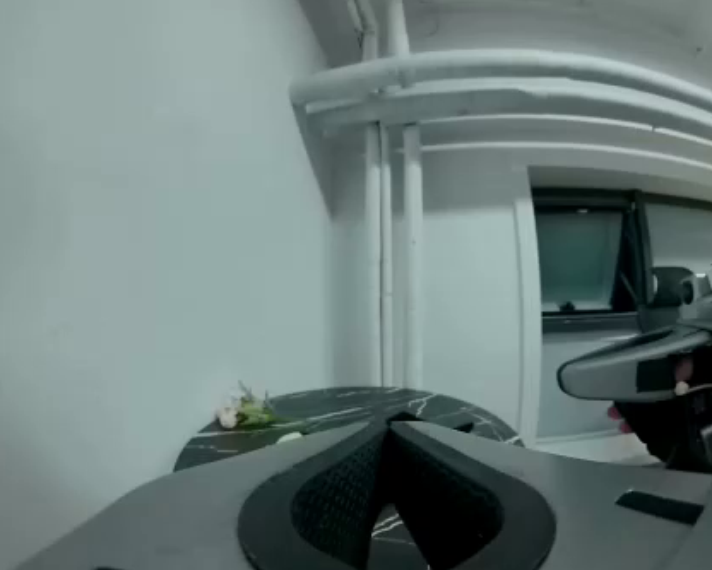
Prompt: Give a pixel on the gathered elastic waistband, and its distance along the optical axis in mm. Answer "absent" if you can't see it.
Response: absent

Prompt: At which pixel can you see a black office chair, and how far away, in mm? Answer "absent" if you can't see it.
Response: absent

